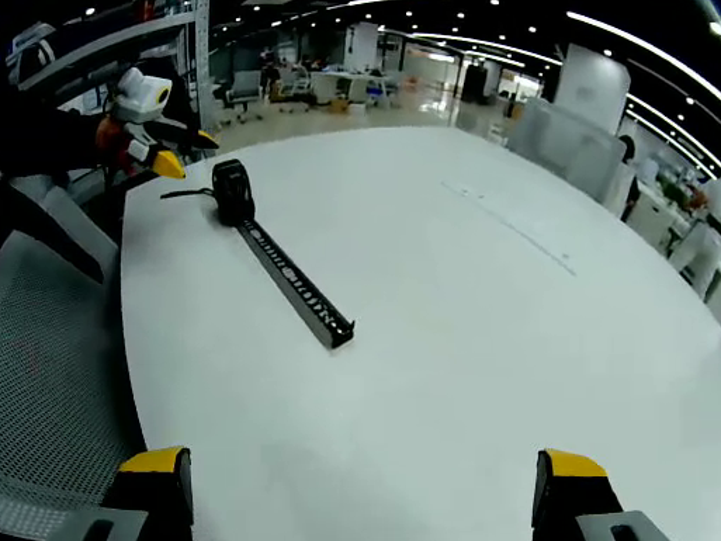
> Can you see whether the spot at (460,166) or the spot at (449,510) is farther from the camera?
The spot at (460,166)
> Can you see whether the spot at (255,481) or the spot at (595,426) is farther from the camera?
The spot at (595,426)
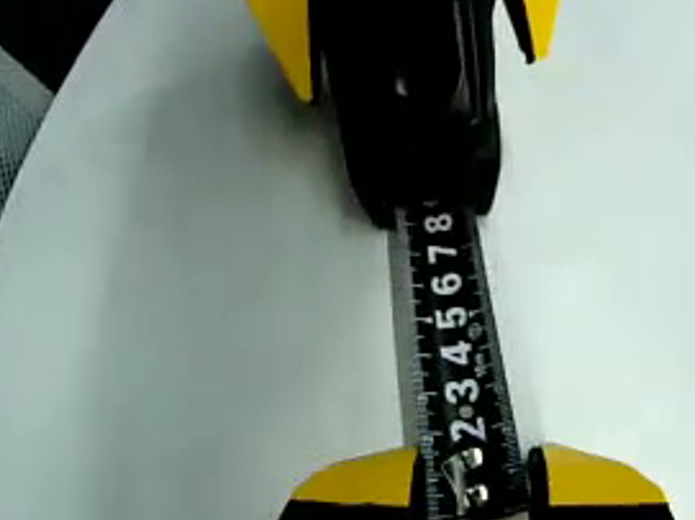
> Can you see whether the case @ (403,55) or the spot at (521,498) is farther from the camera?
The case @ (403,55)
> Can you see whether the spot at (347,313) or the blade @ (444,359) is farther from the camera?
The spot at (347,313)
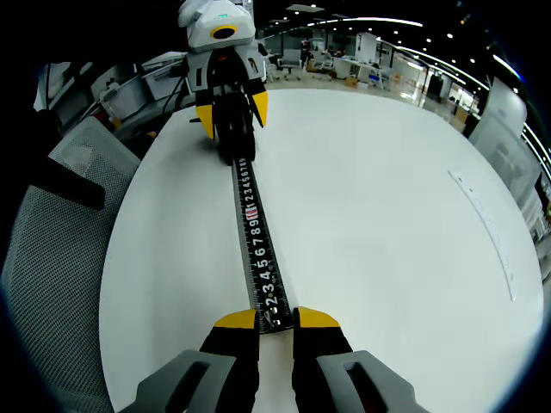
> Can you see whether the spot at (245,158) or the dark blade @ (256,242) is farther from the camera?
The spot at (245,158)
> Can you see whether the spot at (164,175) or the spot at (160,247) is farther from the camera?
The spot at (164,175)
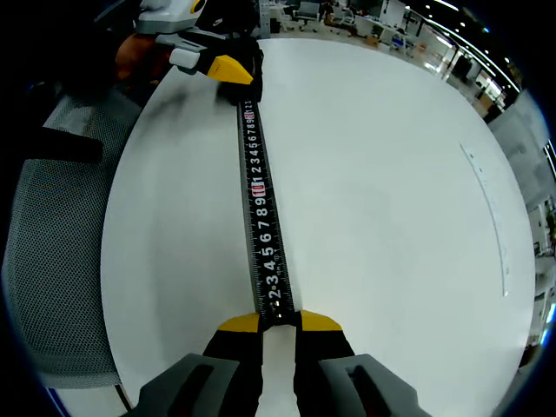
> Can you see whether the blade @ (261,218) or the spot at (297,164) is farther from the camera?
The spot at (297,164)
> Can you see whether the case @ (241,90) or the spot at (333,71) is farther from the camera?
The spot at (333,71)
